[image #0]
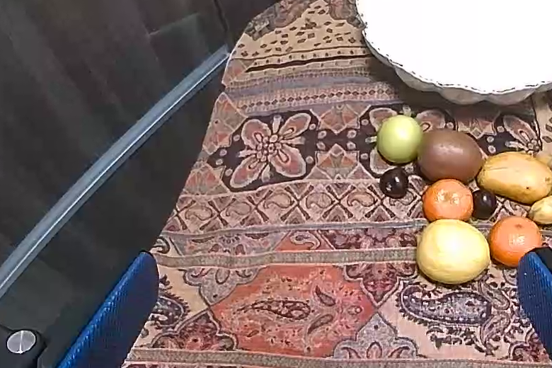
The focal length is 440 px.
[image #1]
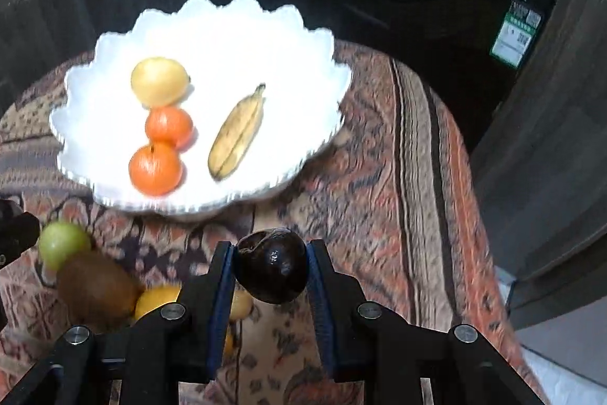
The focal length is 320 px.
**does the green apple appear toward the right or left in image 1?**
Left

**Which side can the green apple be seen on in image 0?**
Right

